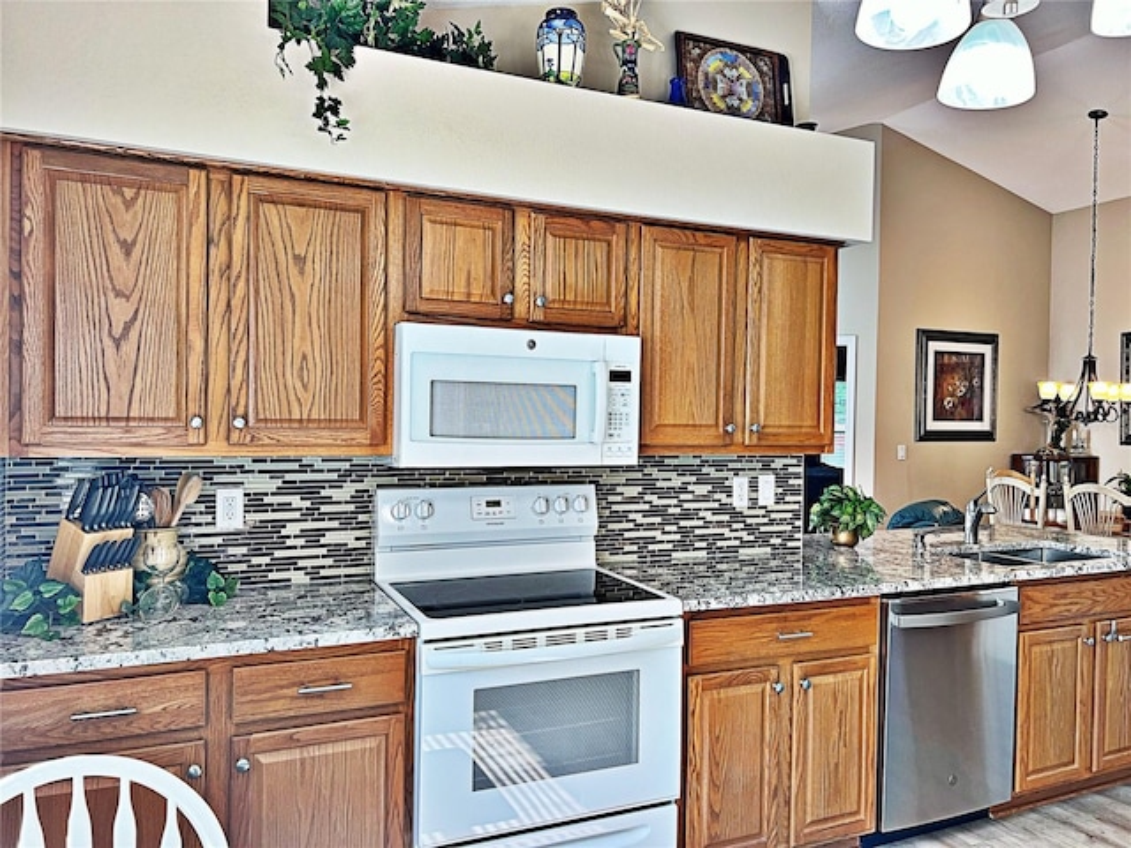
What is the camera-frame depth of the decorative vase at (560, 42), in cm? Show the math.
Opposite edges: (564, 7), (558, 84)
Real size across the view ≈ 22.6 cm
Apparent size = √((564 - 558)² + (84 - 7)²) = 77 px
Focal length ≈ 890 px
Distance from the camera = focal length · real size / apparent size = 890 · 22.6 / 77 = 261.2 cm
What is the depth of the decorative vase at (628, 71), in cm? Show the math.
Opposite edges: (626, 39), (626, 96)
Real size across the view ≈ 17.6 cm
Apparent size = 96 - 39 = 57 px
Distance from the camera = focal length · real size / apparent size = 890 · 17.6 / 57 = 274.8 cm
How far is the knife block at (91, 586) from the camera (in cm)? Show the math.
Opposite edges: (82, 529), (83, 623)
Real size across the view ≈ 22.1 cm
Apparent size = √((83 - 82)² + (623 - 529)²) = 94 px
Distance from the camera = focal length · real size / apparent size = 890 · 22.1 / 94 = 209.2 cm
